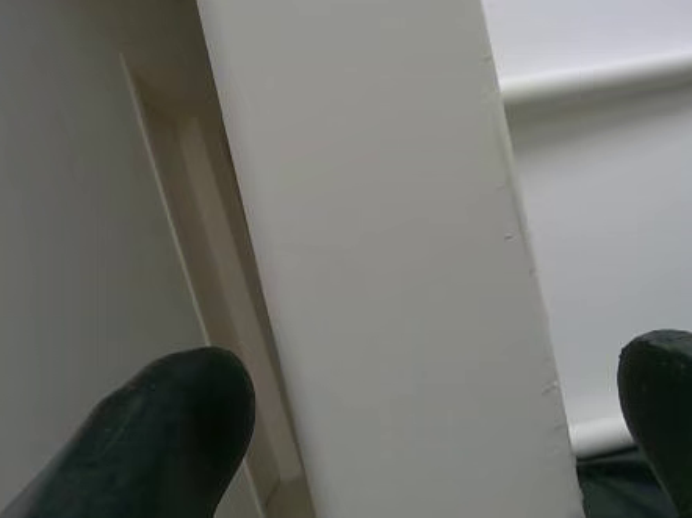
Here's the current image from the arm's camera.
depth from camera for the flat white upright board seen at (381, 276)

0.111 m

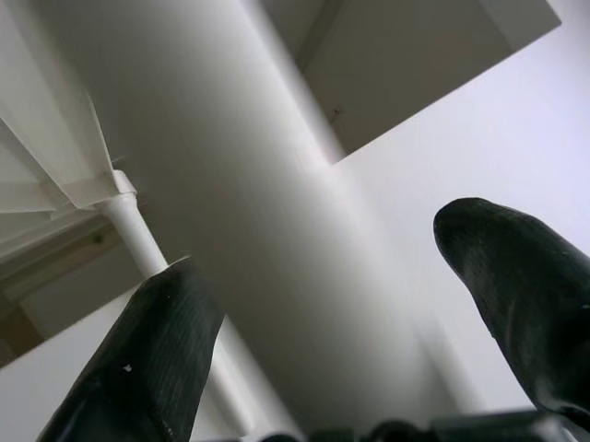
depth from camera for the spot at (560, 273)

0.067 m

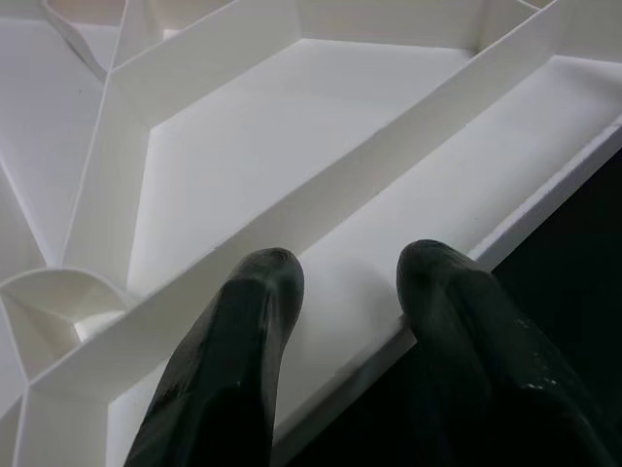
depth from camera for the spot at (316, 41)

0.239 m

